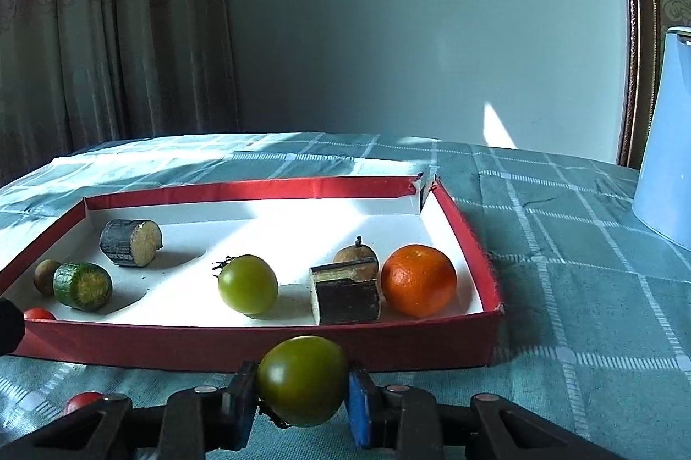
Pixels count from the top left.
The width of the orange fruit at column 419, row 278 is 43 millimeters.
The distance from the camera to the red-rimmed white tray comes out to 329 millimeters.
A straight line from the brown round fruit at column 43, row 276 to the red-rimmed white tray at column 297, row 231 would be 202 millimeters long.
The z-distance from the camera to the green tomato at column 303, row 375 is 125 millimeters.
